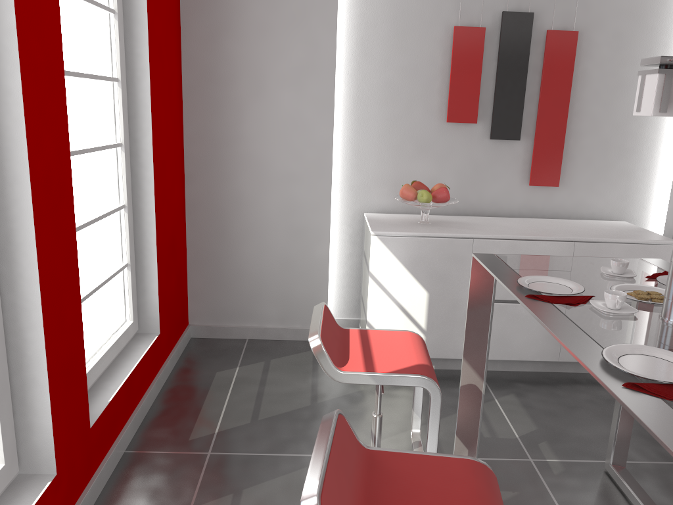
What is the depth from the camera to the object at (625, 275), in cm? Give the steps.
Edge pixels: (601, 271), (636, 274)
True size across the view ≈ 13.1 cm
Apparent size = sqrt((636 - 601)^2 + (274 - 271)^2) = 35 px
Focal length ≈ 580 px
Depth = focal length * true size / apparent size = 580 * 13.1 / 35 = 217.1 cm
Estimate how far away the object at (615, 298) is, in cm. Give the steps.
Edge pixels: (603, 295), (626, 295)
True size across the view ≈ 6.8 cm
Apparent size = 626 - 603 = 23 px
Depth = focal length * true size / apparent size = 580 * 6.8 / 23 = 171.5 cm
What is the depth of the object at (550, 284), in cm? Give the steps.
Edge pixels: (518, 281), (584, 288)
True size across the view ≈ 22.5 cm
Apparent size = sqrt((584 - 518)^2 + (288 - 281)^2) = 66 px
Depth = focal length * true size / apparent size = 580 * 22.5 / 66 = 197.7 cm
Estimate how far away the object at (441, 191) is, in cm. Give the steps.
Edge pixels: (440, 182), (440, 203)
True size across the view ≈ 12.4 cm
Apparent size = 203 - 182 = 21 px
Depth = focal length * true size / apparent size = 580 * 12.4 / 21 = 342.5 cm
